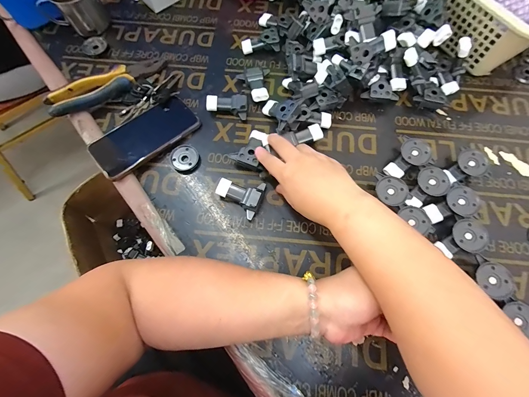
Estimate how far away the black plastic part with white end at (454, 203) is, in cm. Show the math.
Endpoints: (431, 222), (476, 193)
Real span ~ 7.6 cm
Span in the image = sqrt((476 - 431)**2 + (222 - 193)**2) = 54 px
Focal length ~ 260 px
Distance from the camera = focal length * real span / span in the image = 260 * 7.6 / 54 = 36.6 cm
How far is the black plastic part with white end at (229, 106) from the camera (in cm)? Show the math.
Endpoints: (205, 103), (247, 108)
Real span ~ 7.0 cm
Span in the image = sqrt((247 - 205)**2 + (108 - 103)**2) = 42 px
Distance from the camera = focal length * real span / span in the image = 260 * 7.0 / 42 = 43.3 cm
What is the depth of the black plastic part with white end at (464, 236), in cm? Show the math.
Endpoints: (447, 257), (481, 223)
Real span ~ 6.4 cm
Span in the image = sqrt((481 - 447)**2 + (257 - 223)**2) = 48 px
Distance from the camera = focal length * real span / span in the image = 260 * 6.4 / 48 = 34.7 cm
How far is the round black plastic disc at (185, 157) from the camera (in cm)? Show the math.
Endpoints: (170, 159), (200, 159)
Real span ~ 4.7 cm
Span in the image = 200 - 170 = 30 px
Distance from the camera = focal length * real span / span in the image = 260 * 4.7 / 30 = 40.7 cm
